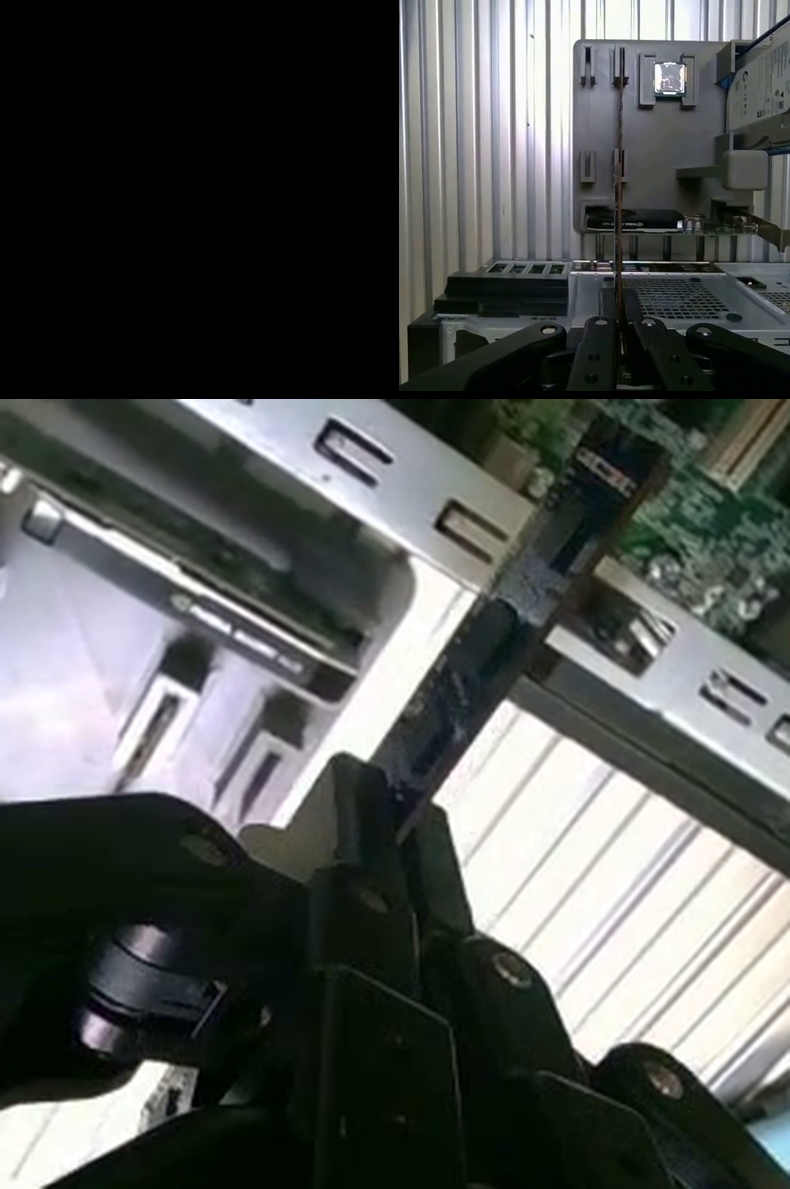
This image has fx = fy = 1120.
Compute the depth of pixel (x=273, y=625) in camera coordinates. 0.278 metres
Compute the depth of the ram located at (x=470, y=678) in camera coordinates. 0.146 metres
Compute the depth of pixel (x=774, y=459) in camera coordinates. 0.329 metres
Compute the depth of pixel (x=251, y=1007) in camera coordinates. 0.110 metres
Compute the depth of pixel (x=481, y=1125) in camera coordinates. 0.101 metres
